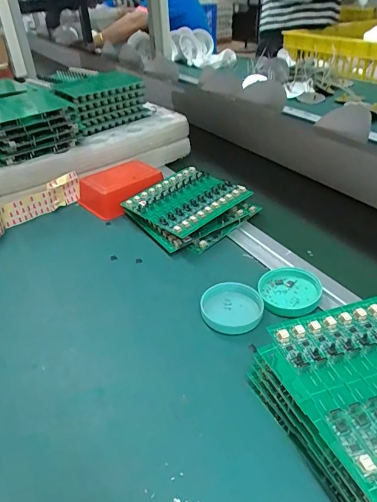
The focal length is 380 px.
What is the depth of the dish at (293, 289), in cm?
41.1
